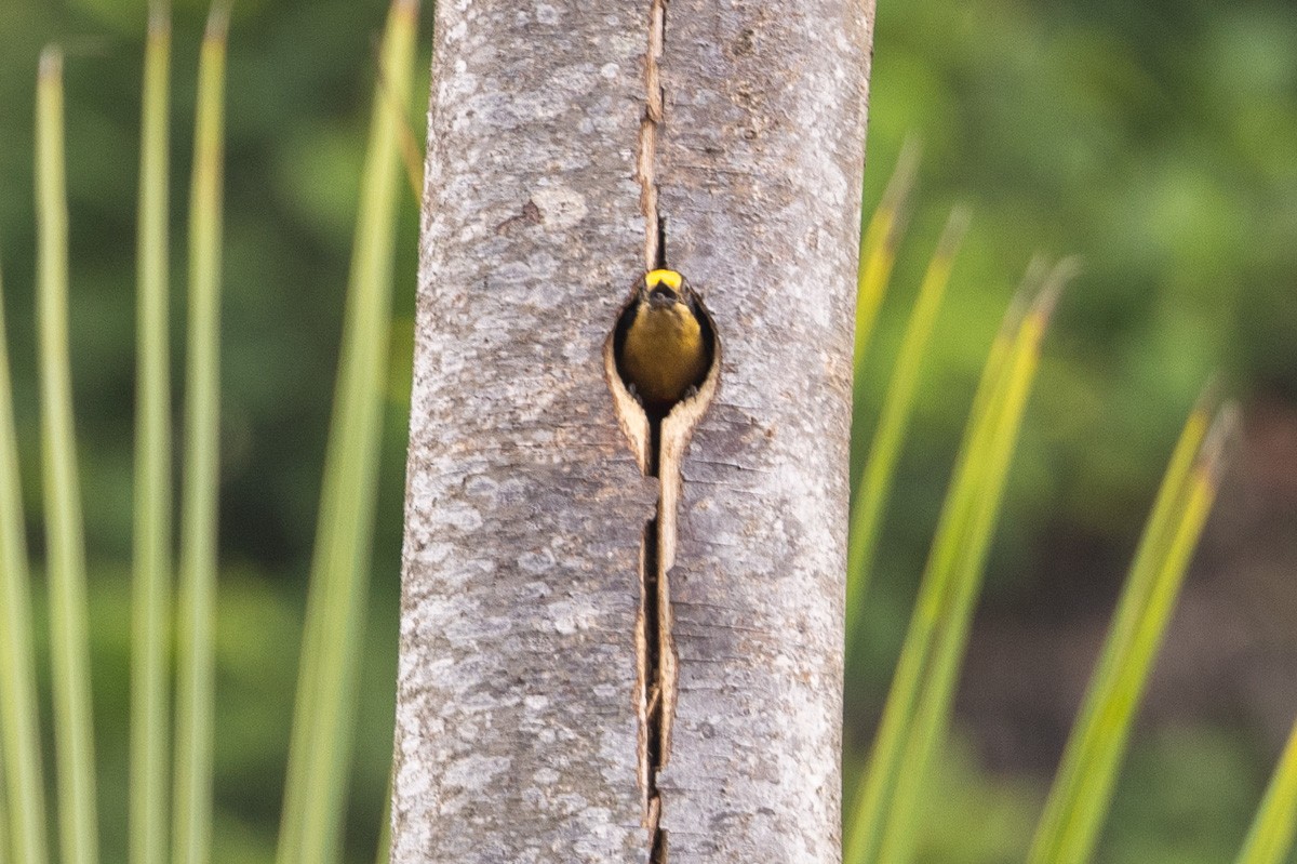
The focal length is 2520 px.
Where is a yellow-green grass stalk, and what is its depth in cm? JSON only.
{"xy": [894, 422], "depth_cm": 140.8}
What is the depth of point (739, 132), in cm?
111.8
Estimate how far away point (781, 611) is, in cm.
109.2
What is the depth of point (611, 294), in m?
1.11
